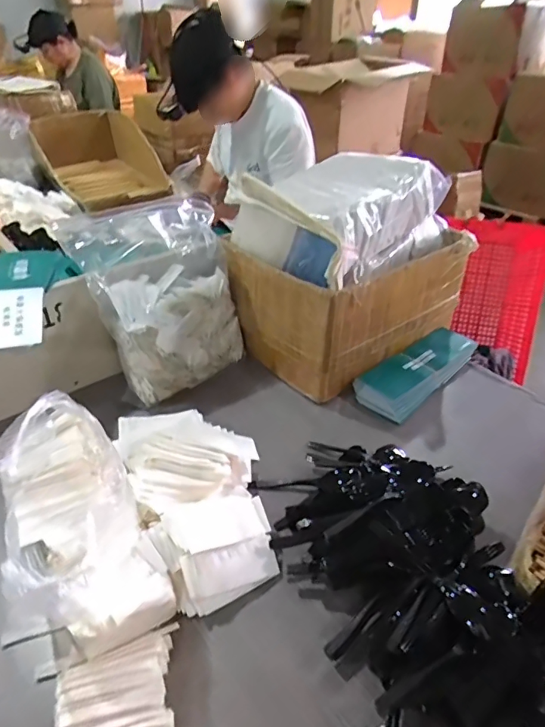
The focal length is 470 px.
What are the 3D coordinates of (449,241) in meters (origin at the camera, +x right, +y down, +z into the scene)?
(0.351, -0.241, 0.922)

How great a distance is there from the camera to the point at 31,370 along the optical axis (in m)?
0.759

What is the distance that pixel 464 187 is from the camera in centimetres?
228.6

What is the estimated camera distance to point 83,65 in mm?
2388

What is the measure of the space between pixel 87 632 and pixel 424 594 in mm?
329

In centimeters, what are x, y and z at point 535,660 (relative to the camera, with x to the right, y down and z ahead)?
(24.7, 27.9, 43.8)

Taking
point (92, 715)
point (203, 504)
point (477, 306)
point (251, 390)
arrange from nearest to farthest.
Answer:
point (92, 715), point (203, 504), point (251, 390), point (477, 306)

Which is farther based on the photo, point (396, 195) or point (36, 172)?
point (36, 172)

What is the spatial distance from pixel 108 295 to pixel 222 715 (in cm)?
58.1

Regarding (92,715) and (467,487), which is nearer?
(92,715)

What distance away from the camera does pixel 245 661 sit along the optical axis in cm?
47.3

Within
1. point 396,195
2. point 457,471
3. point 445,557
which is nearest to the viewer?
point 445,557

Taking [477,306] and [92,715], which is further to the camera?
[477,306]

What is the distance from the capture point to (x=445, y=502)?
1.785 feet

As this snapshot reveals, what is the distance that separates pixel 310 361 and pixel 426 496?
11.41 inches

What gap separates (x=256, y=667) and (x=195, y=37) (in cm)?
141.0

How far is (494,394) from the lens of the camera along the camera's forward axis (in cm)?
82.1

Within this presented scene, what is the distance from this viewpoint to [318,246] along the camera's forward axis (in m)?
0.708

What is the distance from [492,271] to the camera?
5.289 feet

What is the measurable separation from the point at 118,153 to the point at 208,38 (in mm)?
918

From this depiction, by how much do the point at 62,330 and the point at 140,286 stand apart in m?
0.144

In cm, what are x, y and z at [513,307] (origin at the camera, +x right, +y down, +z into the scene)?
(83.5, -19.3, 161.3)

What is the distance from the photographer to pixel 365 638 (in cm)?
49.5
